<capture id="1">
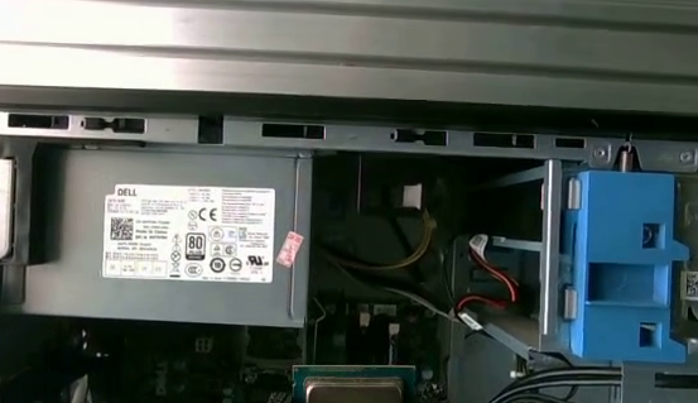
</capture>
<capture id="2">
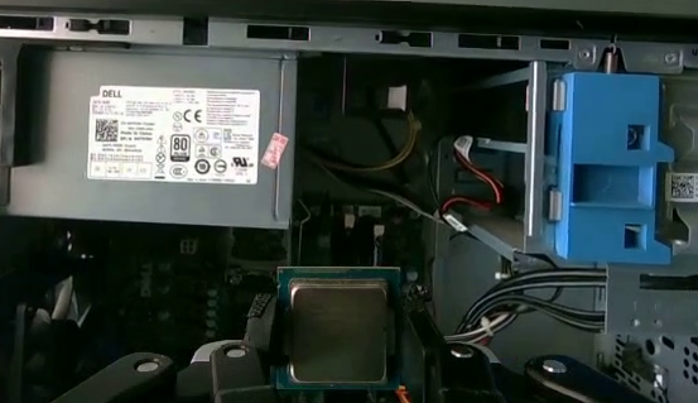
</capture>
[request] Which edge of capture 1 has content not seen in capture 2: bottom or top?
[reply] top
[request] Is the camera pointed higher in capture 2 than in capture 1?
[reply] no
